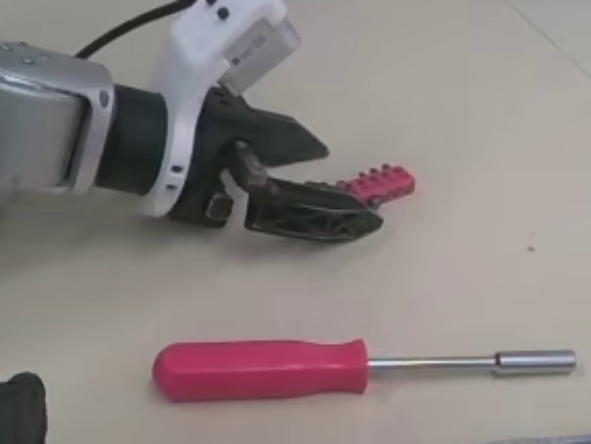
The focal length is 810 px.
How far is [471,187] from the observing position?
0.44 meters

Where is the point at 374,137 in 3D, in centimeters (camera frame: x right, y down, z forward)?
(4.4, -4.6, 47.6)

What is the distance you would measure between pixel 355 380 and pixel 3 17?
440 millimetres

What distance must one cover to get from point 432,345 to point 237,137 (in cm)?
13.1

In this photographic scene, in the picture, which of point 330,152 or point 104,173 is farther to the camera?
point 330,152

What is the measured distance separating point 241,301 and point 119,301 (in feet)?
0.18

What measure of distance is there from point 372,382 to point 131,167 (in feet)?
0.47

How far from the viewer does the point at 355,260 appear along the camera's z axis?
0.39m

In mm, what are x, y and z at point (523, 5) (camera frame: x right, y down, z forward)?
(167, -157, 626)

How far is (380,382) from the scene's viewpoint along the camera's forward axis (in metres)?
0.33

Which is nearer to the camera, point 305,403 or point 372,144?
point 305,403

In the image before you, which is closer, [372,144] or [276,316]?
[276,316]

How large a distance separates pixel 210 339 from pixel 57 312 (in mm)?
73

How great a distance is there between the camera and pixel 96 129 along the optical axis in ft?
1.15

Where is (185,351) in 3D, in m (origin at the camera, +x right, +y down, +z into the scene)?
(-0.044, 0.052, 0.320)

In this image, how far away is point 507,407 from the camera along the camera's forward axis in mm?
315

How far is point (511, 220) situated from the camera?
1.353ft

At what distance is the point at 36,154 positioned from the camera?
349mm

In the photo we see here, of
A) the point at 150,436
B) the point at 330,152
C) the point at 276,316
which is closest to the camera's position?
the point at 150,436

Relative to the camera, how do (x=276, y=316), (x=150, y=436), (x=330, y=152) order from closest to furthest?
(x=150, y=436)
(x=276, y=316)
(x=330, y=152)

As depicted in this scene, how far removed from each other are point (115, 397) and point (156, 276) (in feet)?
0.25

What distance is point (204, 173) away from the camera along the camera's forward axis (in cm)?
38.3

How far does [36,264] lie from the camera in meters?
0.39
